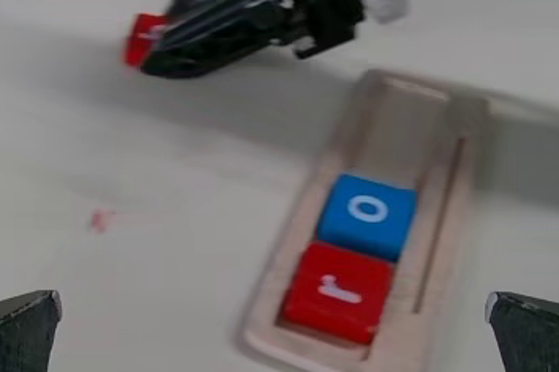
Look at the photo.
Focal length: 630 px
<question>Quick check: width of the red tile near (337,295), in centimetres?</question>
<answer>Around 3.0 cm</answer>
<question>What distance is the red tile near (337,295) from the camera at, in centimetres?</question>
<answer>Around 20.4 cm</answer>
